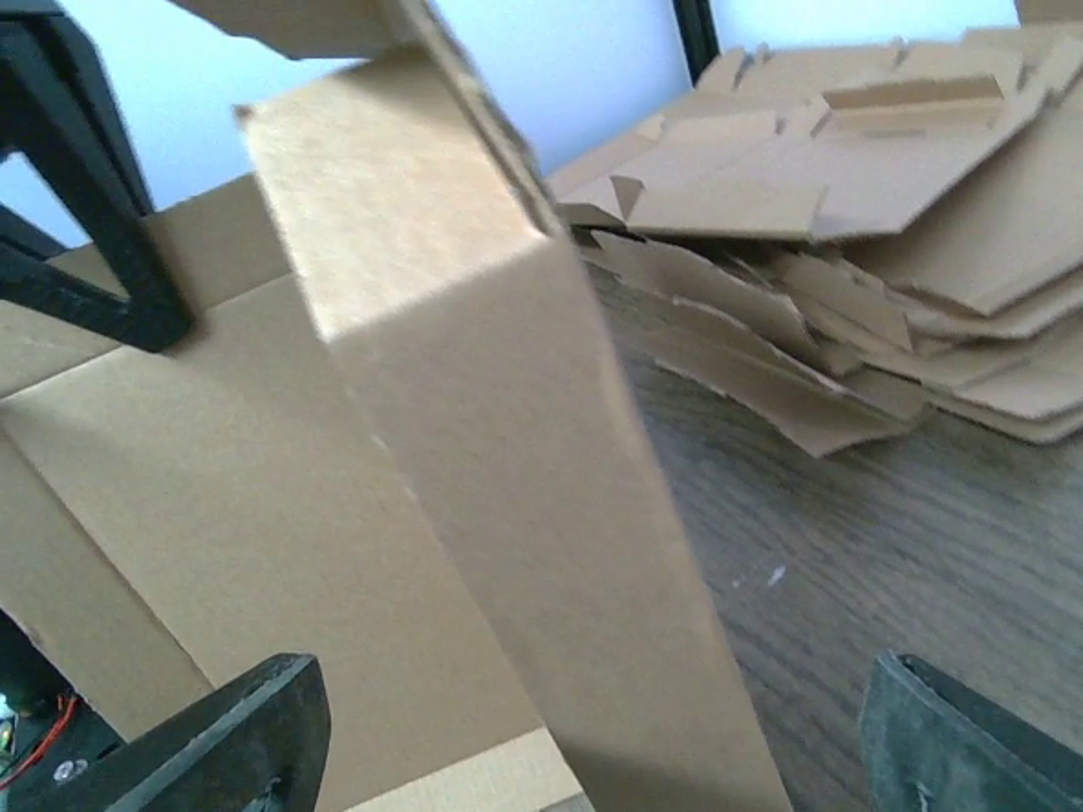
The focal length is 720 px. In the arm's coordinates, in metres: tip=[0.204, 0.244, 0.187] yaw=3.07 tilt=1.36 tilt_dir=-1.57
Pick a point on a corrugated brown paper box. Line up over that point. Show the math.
Corrugated brown paper box: at (213, 516)
Going straight down, the gripper lands at: (651, 798)
Offset right in the picture ≈ -0.136 m
Offset up in the picture ≈ 0.106 m
Picture right, in the arm's axes = (cos(yaw), sin(yaw)) = (cos(3.07), sin(3.07)) = (-0.997, 0.072)
Picture up, in the arm's axes = (-sin(yaw), cos(yaw)) = (-0.072, -0.997)
Move = offset right × picture right + offset up × picture up = -0.136 × (-0.997, 0.072) + 0.106 × (-0.072, -0.997) = (0.128, -0.115) m
New position = tip + move = (0.204, 0.244) + (0.128, -0.115) = (0.332, 0.129) m
Length of the move = √(0.128² + (-0.115)²) = 0.172 m
Lined up to begin with (within 0.02 m)? 0.172 ≥ 0.02, so no
